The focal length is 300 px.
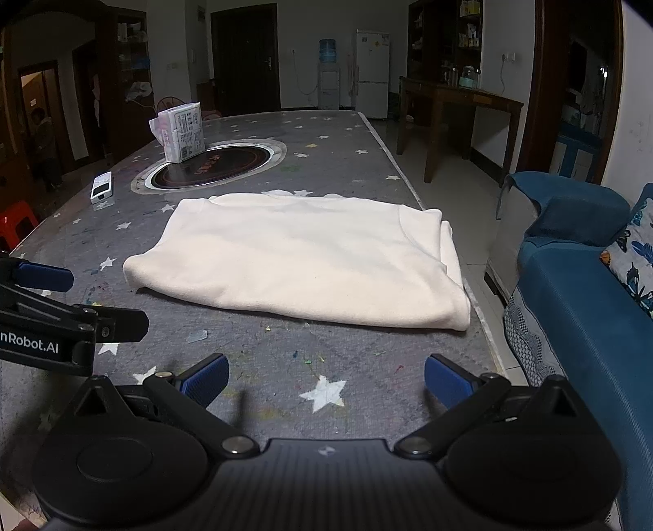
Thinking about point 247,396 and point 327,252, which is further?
point 327,252

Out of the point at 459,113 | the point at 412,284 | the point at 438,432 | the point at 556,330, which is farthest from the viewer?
the point at 459,113

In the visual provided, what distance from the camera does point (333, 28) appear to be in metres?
3.390

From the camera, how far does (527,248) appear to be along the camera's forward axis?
2.895 ft

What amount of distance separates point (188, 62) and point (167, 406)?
14.807ft

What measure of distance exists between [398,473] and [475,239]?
176.5cm

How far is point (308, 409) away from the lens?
165 millimetres

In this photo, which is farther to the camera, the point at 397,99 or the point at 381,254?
the point at 397,99

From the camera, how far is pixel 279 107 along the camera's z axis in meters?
4.209

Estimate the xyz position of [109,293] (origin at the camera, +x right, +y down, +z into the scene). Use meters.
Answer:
(-0.211, 0.010, 0.241)

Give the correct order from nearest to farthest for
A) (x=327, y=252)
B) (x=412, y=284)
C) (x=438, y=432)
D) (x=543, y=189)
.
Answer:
(x=438, y=432), (x=412, y=284), (x=327, y=252), (x=543, y=189)

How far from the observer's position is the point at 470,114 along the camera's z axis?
2422mm

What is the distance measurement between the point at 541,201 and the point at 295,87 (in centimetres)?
441.4

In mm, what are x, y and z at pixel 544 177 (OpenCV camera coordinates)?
(832, -399, 885)

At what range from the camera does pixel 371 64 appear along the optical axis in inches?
137.19

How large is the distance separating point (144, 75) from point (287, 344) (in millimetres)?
4539

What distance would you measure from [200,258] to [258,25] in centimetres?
505.8

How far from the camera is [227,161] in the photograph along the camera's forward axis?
532mm

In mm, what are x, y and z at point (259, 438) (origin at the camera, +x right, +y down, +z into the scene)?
(-37, 87, 151)

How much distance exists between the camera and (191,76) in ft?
10.293

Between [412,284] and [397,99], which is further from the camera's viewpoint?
[397,99]

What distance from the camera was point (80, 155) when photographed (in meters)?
3.248

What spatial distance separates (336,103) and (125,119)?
3.084 m
